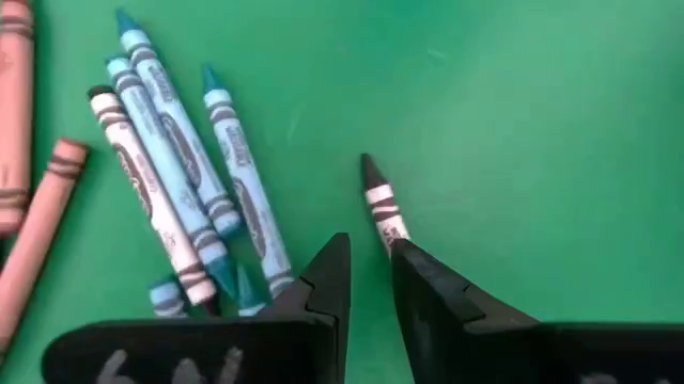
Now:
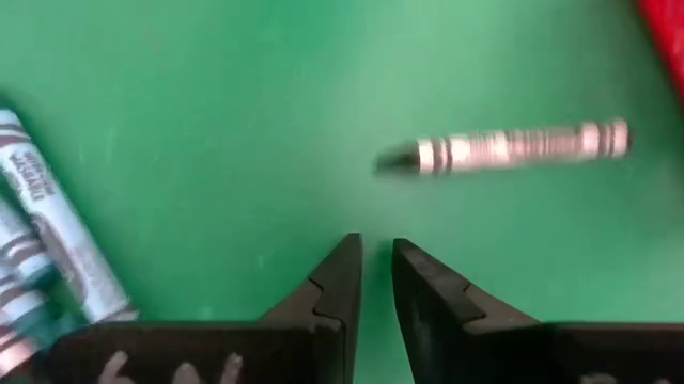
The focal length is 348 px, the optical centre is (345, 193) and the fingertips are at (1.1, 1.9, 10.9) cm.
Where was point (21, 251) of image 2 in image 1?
[220, 207]
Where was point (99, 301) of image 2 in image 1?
[274, 258]
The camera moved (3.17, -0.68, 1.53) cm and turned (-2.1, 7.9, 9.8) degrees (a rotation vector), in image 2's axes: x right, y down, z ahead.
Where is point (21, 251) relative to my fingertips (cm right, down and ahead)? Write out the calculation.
Match in image 1: (220, 207)
Lens distortion: small
Corrected for the turn = (220, 207) rotated by (2.1, -7.9, -9.8) degrees = (167, 221)
Parallax in x = 167 - 21 = 146 px
Pixels from centre = 167 - 345 = -178 px
Depth = (focal length * move right - pixels from centre * move ahead) / parallax = (348 * 3.17 - (-178) * 1.53) / 146 = (1103.16 - (-272.34)) / 146 = 1375.5 / 146 = 9.4 cm
Right of the camera ~ -8.9 cm
Down from the camera ~ 1.6 cm
Offset = (right, down, depth) - fingertips = (-8.9, 1.6, 9.4) - (1.1, 1.9, 10.9) = (-10.0, -0.3, -1.5) cm
Would the fingertips close on that exact spot? no
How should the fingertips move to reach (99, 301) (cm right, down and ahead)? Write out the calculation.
Match in image 1: (274, 258)
Lens distortion: small
Corrected for the turn = (274, 258) rotated by (2.1, -7.9, -9.8) degrees = (235, 263)
Parallax in x = 235 - 99 = 136 px
Pixels from centre = 235 - 345 = -110 px
Depth = (focal length * move right - pixels from centre * move ahead) / parallax = (348 * 3.17 - (-110) * 1.53) / 136 = (1103.16 - (-168.3)) / 136 = 1271.46 / 136 = 9.3 cm
Right of the camera = (x - centre x) * depth / focal length = (99 - 345) * 9.3 / 348 = -6.6 cm
Down from the camera = (y - centre y) * depth / focal length = (301 - 193) * 9.3 / 348 = 2.9 cm
Offset = (right, down, depth) - fingertips = (-6.6, 2.9, 9.3) - (1.1, 1.9, 10.9) = (-7.7, 1.0, -1.6) cm
Would the fingertips close on that exact spot? no
